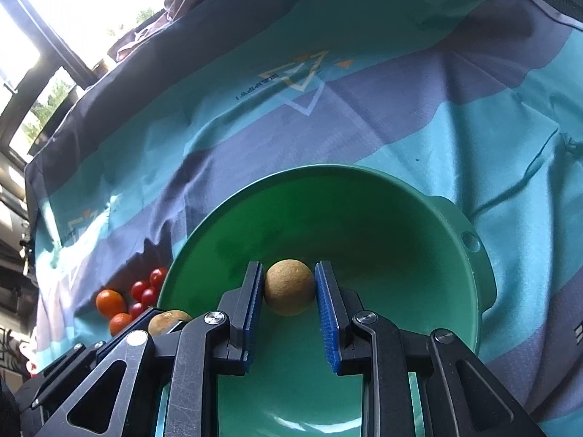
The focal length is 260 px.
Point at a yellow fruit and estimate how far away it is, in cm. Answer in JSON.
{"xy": [290, 290], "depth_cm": 10.5}
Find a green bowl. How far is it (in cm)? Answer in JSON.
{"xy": [416, 263], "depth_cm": 15.8}
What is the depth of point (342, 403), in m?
0.14
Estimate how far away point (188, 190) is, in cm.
32.7
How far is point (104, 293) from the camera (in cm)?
27.0
